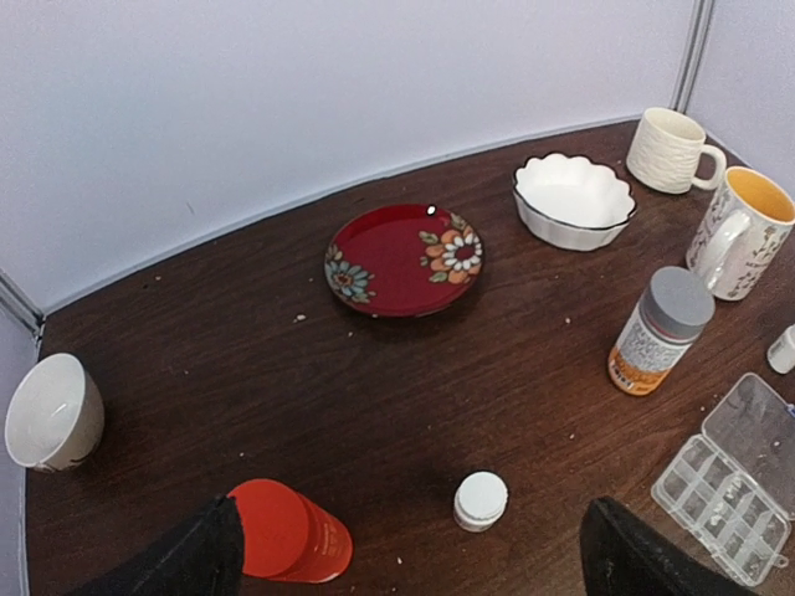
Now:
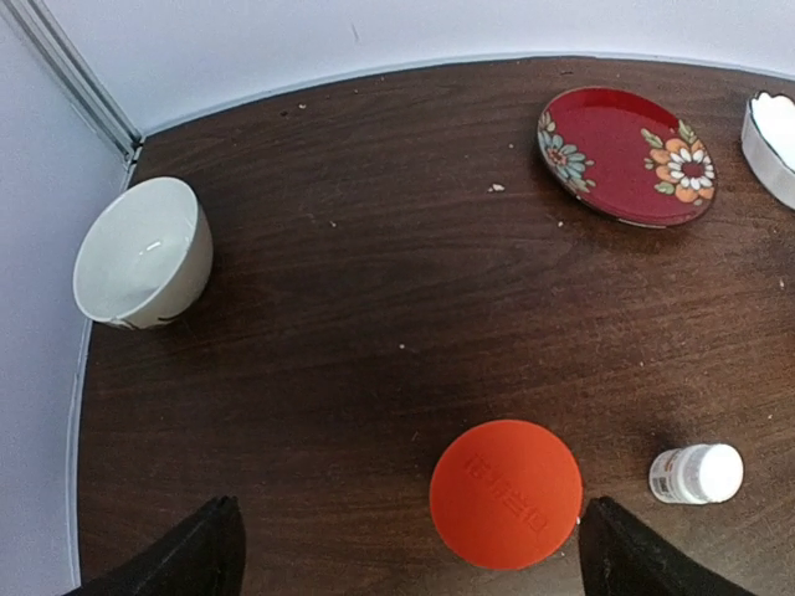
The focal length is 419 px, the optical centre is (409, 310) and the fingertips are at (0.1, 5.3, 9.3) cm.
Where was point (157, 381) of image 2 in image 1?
[79, 512]
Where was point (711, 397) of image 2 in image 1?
[502, 437]
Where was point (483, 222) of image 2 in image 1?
[291, 348]
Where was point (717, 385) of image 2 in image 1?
[507, 426]
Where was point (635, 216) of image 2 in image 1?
[410, 311]
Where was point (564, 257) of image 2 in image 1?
[354, 360]
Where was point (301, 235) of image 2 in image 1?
[165, 384]
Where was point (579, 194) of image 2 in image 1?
[358, 307]
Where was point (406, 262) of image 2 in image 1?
[239, 391]
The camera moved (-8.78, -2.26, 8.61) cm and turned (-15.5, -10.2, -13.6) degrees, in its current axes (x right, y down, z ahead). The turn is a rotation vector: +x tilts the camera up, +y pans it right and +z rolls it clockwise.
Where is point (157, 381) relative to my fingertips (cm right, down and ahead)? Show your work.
Same point in image 1: (79, 512)
Lens distortion: too large to triangulate
Estimated depth ≈ 27.2 cm
Right of the camera ≈ -18.9 cm
Down from the camera ≈ 5.3 cm
From the fingertips = (right, down, depth) - fingertips = (-18.9, 5.3, 27.2) - (0.1, 5.3, 9.3) = (-19.0, 0.0, 17.9) cm
Between the fingers? no
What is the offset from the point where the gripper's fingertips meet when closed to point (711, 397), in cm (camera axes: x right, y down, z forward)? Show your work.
Same point in image 1: (502, 437)
Lens distortion: too large to triangulate
Estimated depth ≈ 22.4 cm
Right of the camera ≈ 20.0 cm
Down from the camera ≈ 5.8 cm
From the fingertips = (right, down, depth) - fingertips = (20.0, 5.8, 22.4) - (0.1, 5.3, 9.3) = (19.9, 0.5, 13.1) cm
Between the fingers? no
